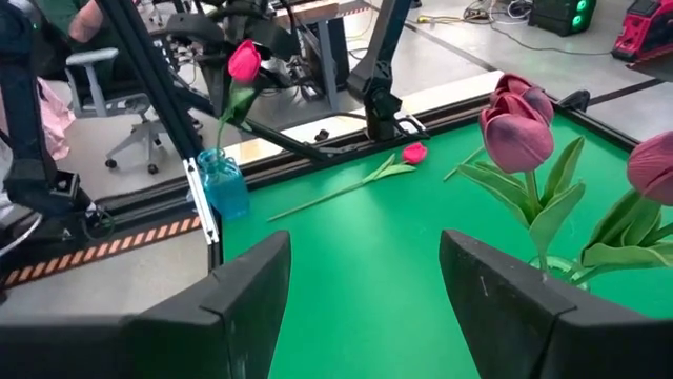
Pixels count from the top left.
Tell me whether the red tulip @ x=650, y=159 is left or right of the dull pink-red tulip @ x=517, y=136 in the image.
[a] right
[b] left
a
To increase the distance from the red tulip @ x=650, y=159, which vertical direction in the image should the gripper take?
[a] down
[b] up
a
